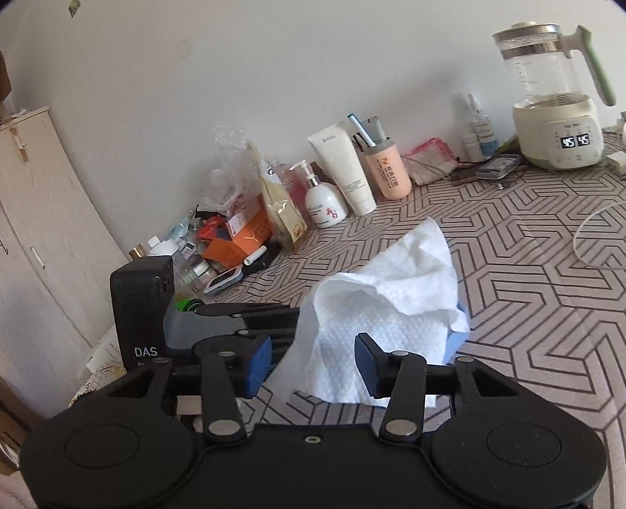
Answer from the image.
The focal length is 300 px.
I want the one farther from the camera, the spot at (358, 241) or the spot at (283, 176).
The spot at (283, 176).

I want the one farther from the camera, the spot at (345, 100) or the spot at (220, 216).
The spot at (220, 216).

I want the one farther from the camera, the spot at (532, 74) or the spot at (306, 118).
The spot at (306, 118).

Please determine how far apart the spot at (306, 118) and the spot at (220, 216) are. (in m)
Close to 0.310 meters.

